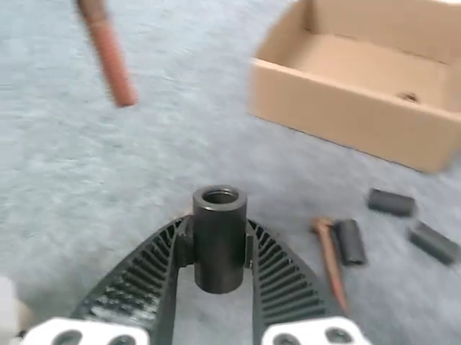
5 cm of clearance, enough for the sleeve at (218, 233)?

yes

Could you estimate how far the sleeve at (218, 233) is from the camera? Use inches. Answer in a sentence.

The sleeve at (218, 233) lies at roughly 4.5 in from the camera.

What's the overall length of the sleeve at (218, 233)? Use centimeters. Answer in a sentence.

The object referred to as the sleeve at (218, 233) is roughly 4.2 cm long.

